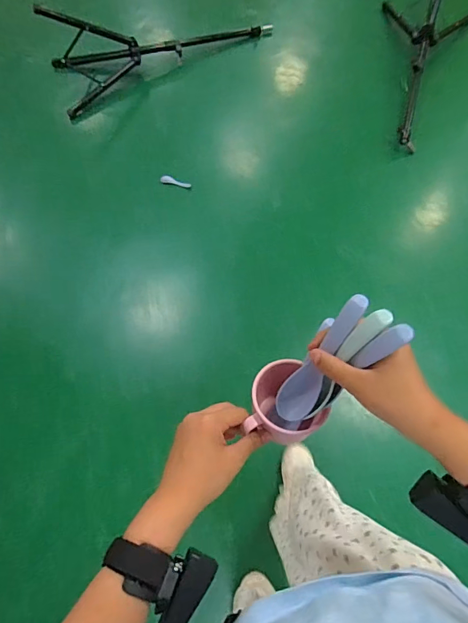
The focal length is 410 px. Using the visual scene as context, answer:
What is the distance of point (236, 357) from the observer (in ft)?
5.173

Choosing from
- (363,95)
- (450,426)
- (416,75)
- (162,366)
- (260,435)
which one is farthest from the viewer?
(416,75)

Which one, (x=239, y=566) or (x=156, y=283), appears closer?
(x=239, y=566)

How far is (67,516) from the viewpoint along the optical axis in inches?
51.21

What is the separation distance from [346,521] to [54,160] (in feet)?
7.019

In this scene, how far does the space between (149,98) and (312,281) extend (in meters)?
1.395

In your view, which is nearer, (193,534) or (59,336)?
(193,534)

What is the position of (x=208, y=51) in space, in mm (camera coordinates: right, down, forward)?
(-153, -1539, 2424)

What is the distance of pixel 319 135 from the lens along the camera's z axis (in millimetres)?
1954

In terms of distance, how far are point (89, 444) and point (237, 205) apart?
1.166 meters

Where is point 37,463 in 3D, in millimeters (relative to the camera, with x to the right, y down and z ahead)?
(-674, 522, 1404)

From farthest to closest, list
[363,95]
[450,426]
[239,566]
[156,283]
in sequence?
[363,95] > [156,283] > [239,566] > [450,426]

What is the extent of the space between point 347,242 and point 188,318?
0.711 m

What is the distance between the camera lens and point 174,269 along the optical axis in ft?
5.648

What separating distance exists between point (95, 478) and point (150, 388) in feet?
1.117

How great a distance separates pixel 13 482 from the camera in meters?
1.379

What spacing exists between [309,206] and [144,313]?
0.829m

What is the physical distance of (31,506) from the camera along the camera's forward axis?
133.4 cm

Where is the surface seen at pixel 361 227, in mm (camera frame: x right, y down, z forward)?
(522, -345, 1682)

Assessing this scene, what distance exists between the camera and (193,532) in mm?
1226

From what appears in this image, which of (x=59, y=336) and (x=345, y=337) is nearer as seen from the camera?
(x=345, y=337)

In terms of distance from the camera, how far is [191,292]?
1.658 meters

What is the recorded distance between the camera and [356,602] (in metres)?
0.381
